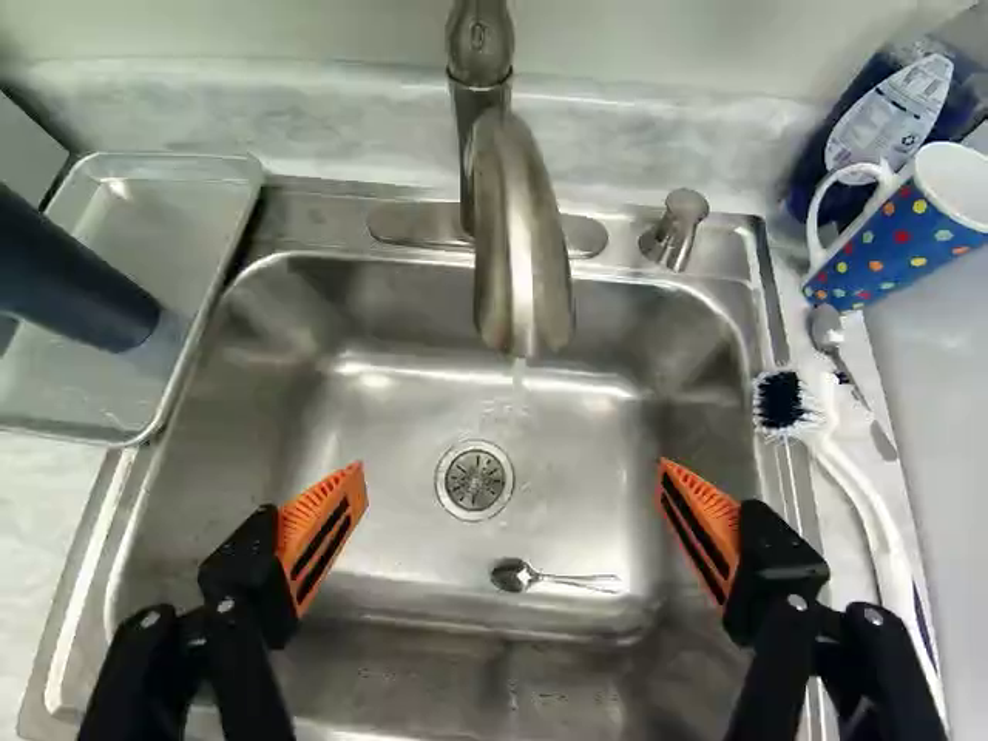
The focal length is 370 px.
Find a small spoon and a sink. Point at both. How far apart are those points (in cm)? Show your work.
Small spoon: pixel (556, 579), depth ≈ 48.1 cm
Sink: pixel (369, 539), depth ≈ 49.6 cm
Gap in the image plane ≈ 25.3 cm
Depth gap = 49.6 − 48.1 = 1.5 cm
Straight-line distance = √(gap in the image plane² + depth gap²) = √(25.3² + 1.5²) = 25.3 cm
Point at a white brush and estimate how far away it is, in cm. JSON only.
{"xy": [856, 477], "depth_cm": 30.9}
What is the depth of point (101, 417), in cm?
33.9
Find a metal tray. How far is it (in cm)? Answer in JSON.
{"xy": [210, 216], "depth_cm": 40.4}
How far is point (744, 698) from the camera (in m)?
0.082
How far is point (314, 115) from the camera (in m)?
0.383
